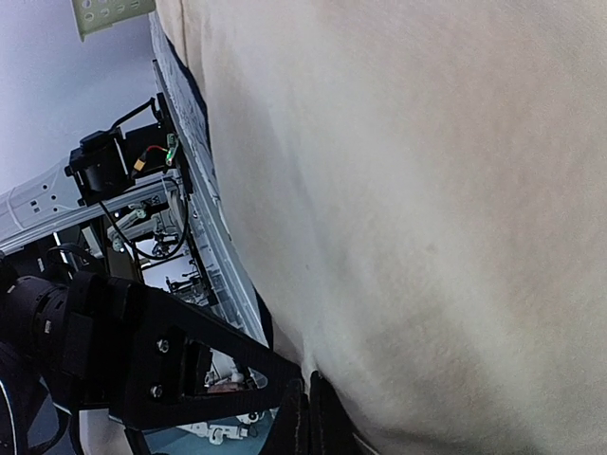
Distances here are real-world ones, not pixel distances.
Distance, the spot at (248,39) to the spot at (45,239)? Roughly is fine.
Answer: It's about 0.95 m.
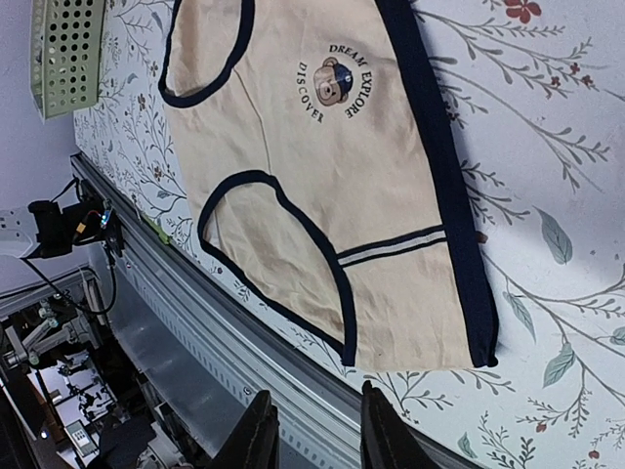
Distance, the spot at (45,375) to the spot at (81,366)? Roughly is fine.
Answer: It's about 0.53 m.
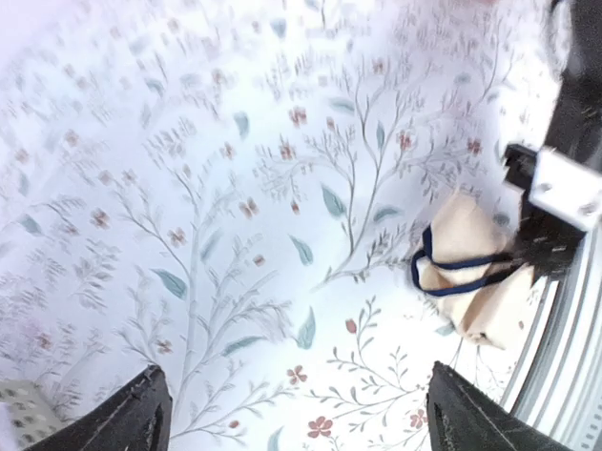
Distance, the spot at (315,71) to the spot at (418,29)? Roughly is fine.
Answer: It's about 0.15 m.
